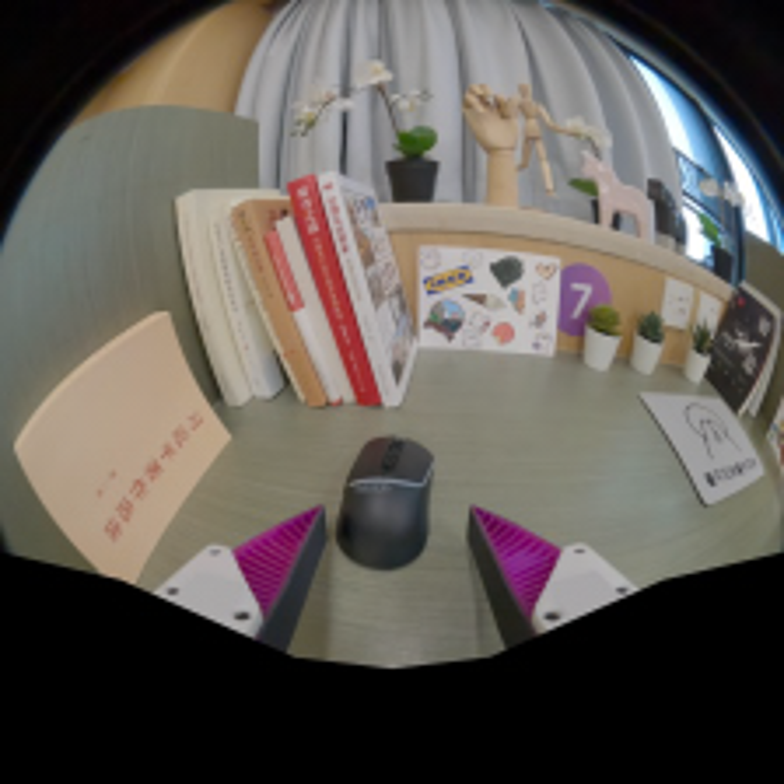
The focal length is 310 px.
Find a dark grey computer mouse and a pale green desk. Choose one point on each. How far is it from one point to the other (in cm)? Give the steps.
Dark grey computer mouse: pixel (383, 498), depth ≈ 18.2 cm
Pale green desk: pixel (526, 439), depth ≈ 27.0 cm
Offset in the image plane ≈ 13.5 cm
Depth offset = 27.0 − 18.2 = 8.8 cm
Straight-line distance = √(offset in the image plane² + depth offset²) = √(13.5² + 8.8²) = 16.1 cm
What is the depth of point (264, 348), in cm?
32.1
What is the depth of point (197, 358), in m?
0.296
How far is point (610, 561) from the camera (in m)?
0.147
